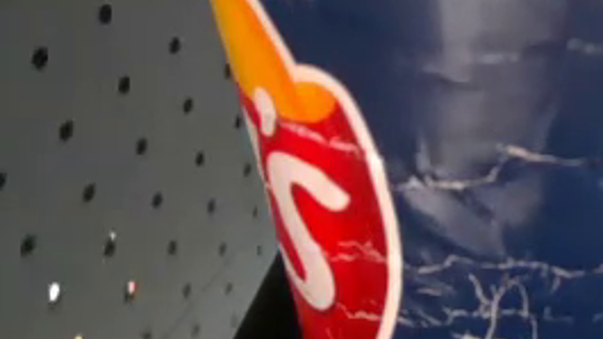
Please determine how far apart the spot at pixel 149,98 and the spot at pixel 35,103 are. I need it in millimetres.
roughly 46 millimetres

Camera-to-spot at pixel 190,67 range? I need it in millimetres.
roughly 274 millimetres

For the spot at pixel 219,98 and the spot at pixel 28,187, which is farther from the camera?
the spot at pixel 219,98

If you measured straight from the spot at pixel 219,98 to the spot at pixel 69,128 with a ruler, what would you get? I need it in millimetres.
roughly 71 millimetres

